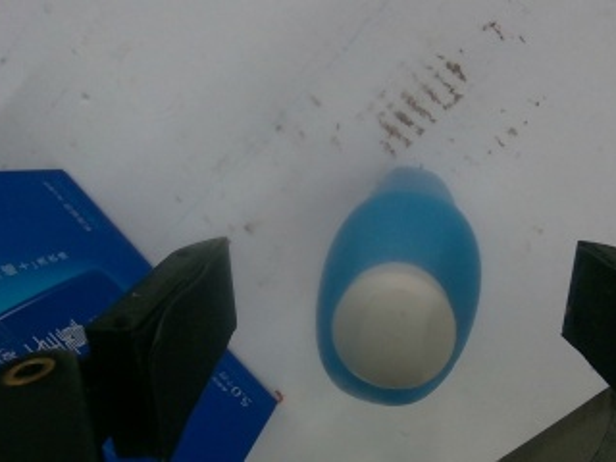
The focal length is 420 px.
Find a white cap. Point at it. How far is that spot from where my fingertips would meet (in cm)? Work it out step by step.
Where the fingertips would meet: at (392, 259), depth: about 11.4 cm
White cap: at (393, 320), depth: about 11.3 cm
Ahead = object depth - fingertip depth = 11.3 - 11.4 = -0.1 cm
Right of the fingertips: about 0.0 cm
Down from the fingertips: about 1.7 cm
Straight-line distance = sqrt(ahead^2 + right^2 + down^2) = sqrt((-0.1)^2 + 0.0^2 + 1.7^2) = 1.7 cm
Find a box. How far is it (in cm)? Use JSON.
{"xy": [45, 264], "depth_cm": 24.7}
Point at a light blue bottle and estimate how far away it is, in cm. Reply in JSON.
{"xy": [399, 287], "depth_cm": 11.3}
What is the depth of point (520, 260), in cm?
28.8
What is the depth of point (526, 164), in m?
0.28
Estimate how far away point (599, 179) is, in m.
0.27
